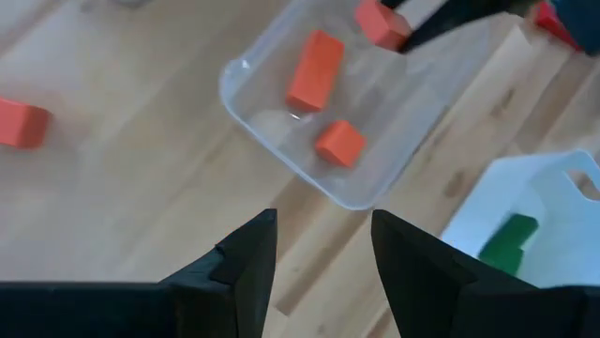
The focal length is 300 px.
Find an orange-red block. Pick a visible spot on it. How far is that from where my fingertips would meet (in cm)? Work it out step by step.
Where the fingertips would meet: pixel (330, 225), depth ≈ 11.0 cm
Orange-red block: pixel (317, 69), depth ≈ 25.1 cm
Forward = object depth − fingertip depth = 25.1 − 11.0 = 14.1 cm
Right of the fingertips ≈ 0.2 cm
Down from the fingertips ≈ -10.4 cm
Distance = √(forward² + right² + down²) = √(14.1² + 0.2² + (-10.4)²) = 17.5 cm
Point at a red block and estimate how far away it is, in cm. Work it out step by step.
Pixel: (23, 118)
Edges: (16, 147), (25, 104)
Size in pixels = √((25 − 16)² + (147 − 104)²) = 44 px
True size ≈ 2.9 cm
Distance from the camera = focal length × true size / size in pixels = 300 × 2.9 / 44 = 19.8 cm
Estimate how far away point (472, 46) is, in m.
0.34
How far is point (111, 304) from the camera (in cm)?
3.4
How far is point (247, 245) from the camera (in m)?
0.08
